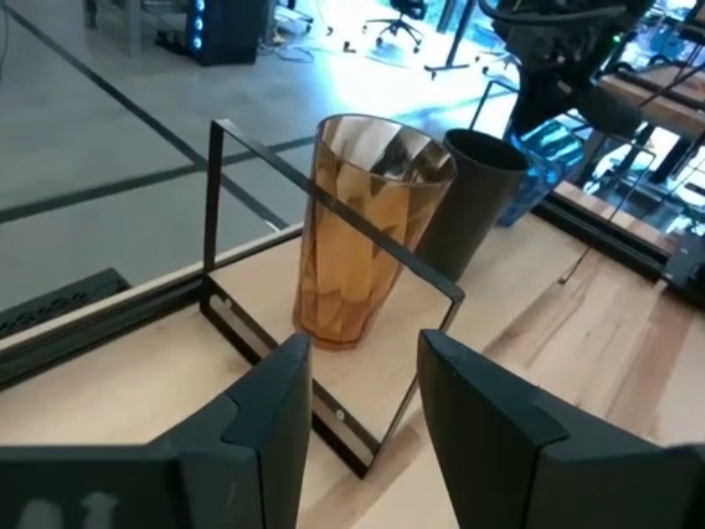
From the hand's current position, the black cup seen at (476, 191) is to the right.
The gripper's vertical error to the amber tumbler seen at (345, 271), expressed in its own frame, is 2 in down.
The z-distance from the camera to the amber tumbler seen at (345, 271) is 12 in.
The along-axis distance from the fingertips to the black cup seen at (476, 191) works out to 12 in.
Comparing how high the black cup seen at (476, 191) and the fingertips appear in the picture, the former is higher.
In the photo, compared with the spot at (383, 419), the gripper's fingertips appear higher.
